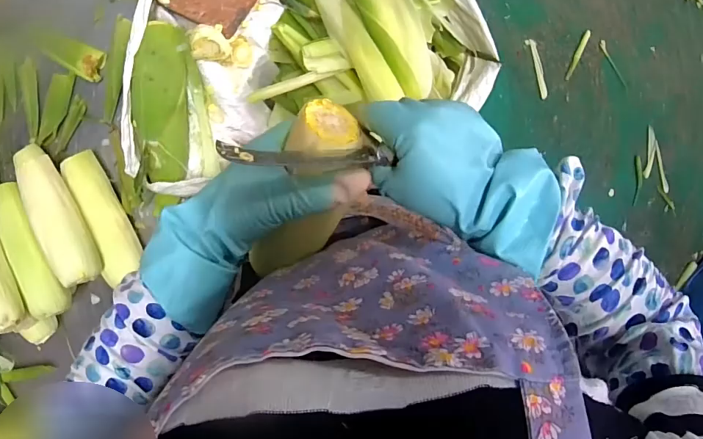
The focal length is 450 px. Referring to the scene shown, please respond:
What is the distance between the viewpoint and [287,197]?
13.08 inches

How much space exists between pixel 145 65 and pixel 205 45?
2.90 inches

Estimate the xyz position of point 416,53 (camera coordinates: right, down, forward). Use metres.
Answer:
(0.092, -0.211, 0.556)

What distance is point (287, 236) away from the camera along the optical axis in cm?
39.1

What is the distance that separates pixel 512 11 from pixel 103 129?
1.338 m

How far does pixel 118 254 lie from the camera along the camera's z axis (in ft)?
1.690

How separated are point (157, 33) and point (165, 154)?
14.4 cm

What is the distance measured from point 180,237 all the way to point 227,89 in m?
0.252

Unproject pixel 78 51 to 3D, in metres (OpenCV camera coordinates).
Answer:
(-0.354, -0.227, 0.491)

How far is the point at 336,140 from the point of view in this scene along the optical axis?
32.5 centimetres

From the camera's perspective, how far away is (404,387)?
7.17 inches

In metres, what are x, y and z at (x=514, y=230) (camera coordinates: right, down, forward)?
(0.116, 0.009, 0.305)

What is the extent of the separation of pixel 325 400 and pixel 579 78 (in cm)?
158.2

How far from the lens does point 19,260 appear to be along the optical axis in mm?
455

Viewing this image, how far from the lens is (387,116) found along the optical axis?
1.058ft

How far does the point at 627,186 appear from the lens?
4.867ft

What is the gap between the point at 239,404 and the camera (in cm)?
17.8
